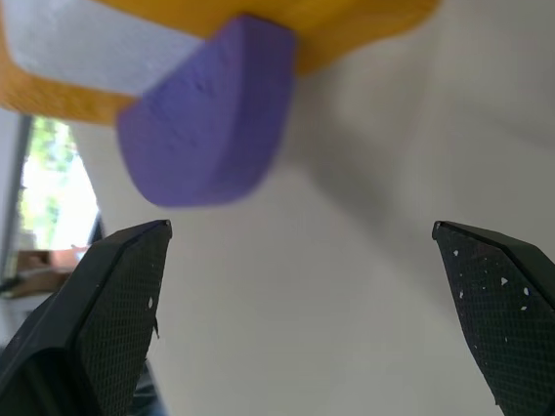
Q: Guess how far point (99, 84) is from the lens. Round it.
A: 16 cm, roughly.
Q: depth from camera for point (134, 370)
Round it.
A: Maybe 7 cm.
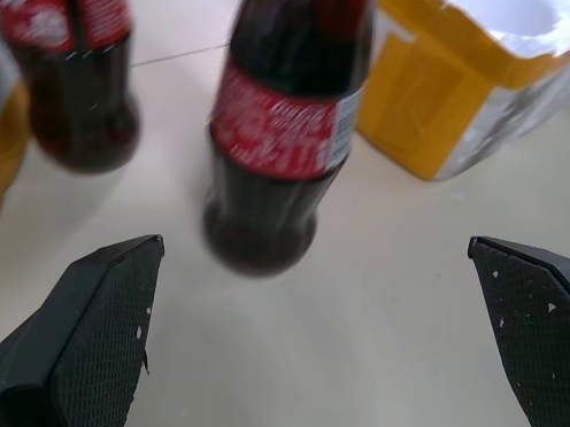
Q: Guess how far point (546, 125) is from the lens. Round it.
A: 34 cm, roughly.
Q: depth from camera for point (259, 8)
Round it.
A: Maybe 13 cm.
